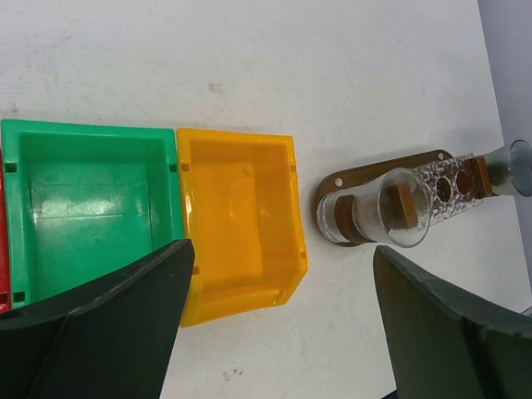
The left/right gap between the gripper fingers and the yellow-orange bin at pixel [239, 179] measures 0.062 metres to the left.
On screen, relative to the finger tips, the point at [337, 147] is higher.
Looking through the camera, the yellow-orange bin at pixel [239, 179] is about 0.421 metres away.
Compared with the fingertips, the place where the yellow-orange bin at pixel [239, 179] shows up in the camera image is higher.
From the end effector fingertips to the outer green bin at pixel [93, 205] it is 0.267 metres.
